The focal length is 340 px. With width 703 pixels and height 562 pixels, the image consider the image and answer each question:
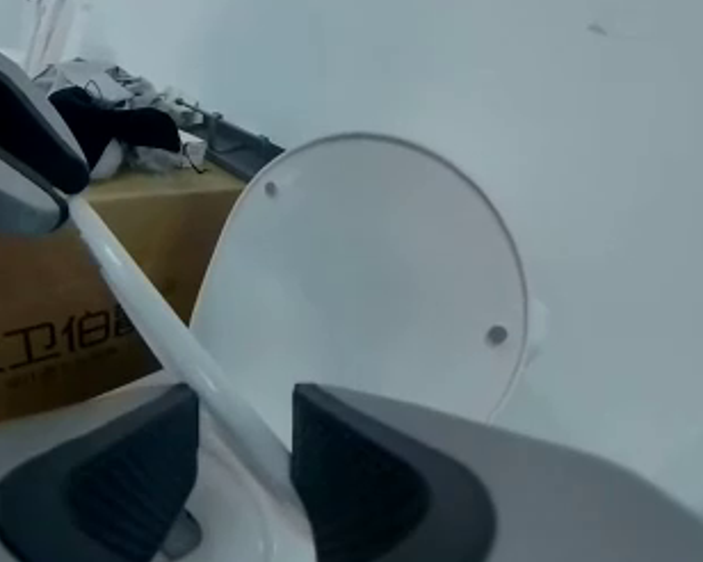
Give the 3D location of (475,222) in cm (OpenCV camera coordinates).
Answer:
(10.6, -4.6, 29.6)

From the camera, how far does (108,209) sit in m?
0.35

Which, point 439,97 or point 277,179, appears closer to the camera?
point 277,179

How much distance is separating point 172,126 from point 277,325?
35.5 centimetres

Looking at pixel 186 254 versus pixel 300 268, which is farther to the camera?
pixel 186 254

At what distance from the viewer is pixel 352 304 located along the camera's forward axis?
1.169 feet

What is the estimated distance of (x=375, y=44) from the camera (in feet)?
1.61

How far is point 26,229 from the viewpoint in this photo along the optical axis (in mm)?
100

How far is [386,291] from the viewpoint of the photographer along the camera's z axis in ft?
1.11

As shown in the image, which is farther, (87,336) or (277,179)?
(87,336)

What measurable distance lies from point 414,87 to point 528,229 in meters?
0.26

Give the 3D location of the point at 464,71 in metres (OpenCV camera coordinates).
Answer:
(0.176, -0.286, 0.449)

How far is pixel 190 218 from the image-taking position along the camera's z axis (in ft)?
1.56

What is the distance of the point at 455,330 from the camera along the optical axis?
12.54 inches

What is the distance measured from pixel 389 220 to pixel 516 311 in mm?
135

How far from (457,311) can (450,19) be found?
41.8 centimetres

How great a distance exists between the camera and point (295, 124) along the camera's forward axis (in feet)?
1.96
